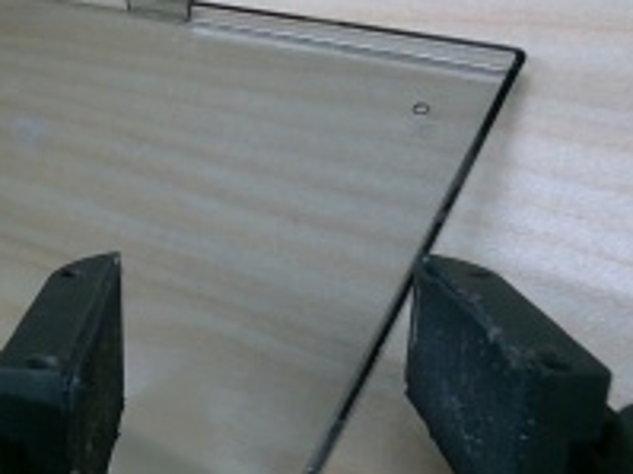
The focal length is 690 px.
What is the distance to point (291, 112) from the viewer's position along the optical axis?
15.7 centimetres

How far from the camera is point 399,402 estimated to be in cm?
12.8

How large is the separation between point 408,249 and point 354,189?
0.058 ft

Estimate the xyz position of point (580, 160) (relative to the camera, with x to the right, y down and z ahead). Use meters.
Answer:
(0.048, -0.014, 0.137)

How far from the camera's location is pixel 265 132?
0.157 m

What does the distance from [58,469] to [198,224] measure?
90 mm

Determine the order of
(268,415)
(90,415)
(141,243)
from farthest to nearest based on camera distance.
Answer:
(141,243), (268,415), (90,415)

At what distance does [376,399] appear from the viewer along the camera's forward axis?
12.9cm

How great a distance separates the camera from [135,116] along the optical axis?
168mm

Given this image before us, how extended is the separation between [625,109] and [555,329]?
0.246 feet

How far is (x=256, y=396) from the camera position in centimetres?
13.4

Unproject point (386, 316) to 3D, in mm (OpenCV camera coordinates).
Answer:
(13, 15, 134)

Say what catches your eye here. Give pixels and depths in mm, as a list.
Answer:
- lid (141, 154): 163 mm

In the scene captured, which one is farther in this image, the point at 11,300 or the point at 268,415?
the point at 11,300

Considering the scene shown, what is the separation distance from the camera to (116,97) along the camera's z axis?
172 millimetres

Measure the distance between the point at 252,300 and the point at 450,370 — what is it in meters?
0.061

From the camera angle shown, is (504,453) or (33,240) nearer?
(504,453)

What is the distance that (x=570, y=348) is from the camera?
0.075 m
